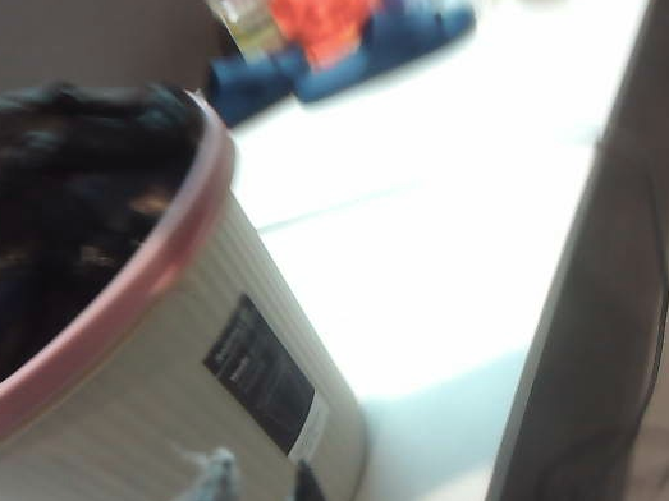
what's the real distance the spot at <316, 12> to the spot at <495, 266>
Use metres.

0.637 m

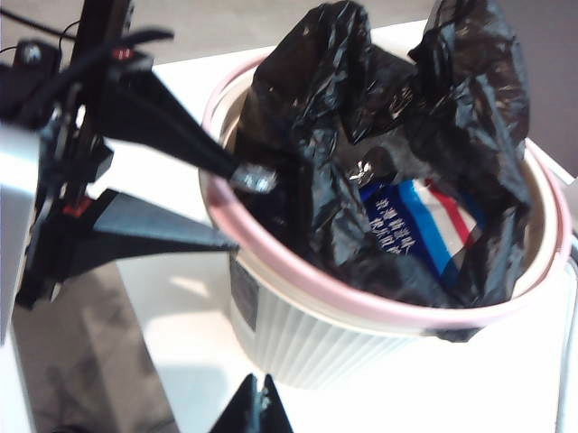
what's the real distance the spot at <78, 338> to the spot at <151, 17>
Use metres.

1.745 m

